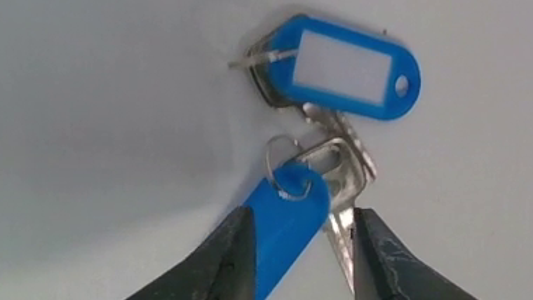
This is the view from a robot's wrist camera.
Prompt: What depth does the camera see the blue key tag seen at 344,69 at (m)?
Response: 0.167 m

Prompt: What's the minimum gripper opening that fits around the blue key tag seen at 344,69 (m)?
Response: 0.022 m

